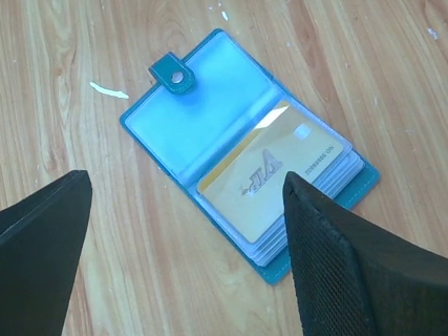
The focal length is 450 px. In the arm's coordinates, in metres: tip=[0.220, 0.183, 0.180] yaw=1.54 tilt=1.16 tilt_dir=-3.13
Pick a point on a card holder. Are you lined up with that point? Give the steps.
Card holder: pixel (217, 102)
Spot straight below the gripper: (213, 221)
Offset right in the image ≈ 0.003 m
Offset up in the image ≈ 0.082 m
Image right, in the arm's axes = (cos(yaw), sin(yaw)) = (cos(1.54), sin(1.54)) = (0.031, 1.000)
Image up, in the arm's axes = (-sin(yaw), cos(yaw)) = (-1.000, 0.031)
Move = offset right × image right + offset up × image up = 0.003 × (0.031, 1.000) + 0.082 × (-1.000, 0.031) = (-0.082, 0.006) m
New position = tip + move = (0.220, 0.183) + (-0.082, 0.006) = (0.138, 0.189) m
Length of the move = √((-0.082)² + 0.006²) = 0.082 m
Lined up (within 0.02 m)? 0.082 ≥ 0.02, so no
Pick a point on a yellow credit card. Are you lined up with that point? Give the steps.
Yellow credit card: pixel (288, 144)
Spot straight below the gripper: (213, 221)
Offset right in the image ≈ 0.050 m
Offset up in the image ≈ 0.049 m
Image right, in the arm's axes = (cos(yaw), sin(yaw)) = (cos(1.54), sin(1.54)) = (0.031, 1.000)
Image up, in the arm's axes = (-sin(yaw), cos(yaw)) = (-1.000, 0.031)
Move = offset right × image right + offset up × image up = 0.050 × (0.031, 1.000) + 0.049 × (-1.000, 0.031) = (-0.047, 0.052) m
New position = tip + move = (0.220, 0.183) + (-0.047, 0.052) = (0.173, 0.235) m
Length of the move = √((-0.047)² + 0.052²) = 0.070 m
Lined up (within 0.02 m)? 0.070 ≥ 0.02, so no
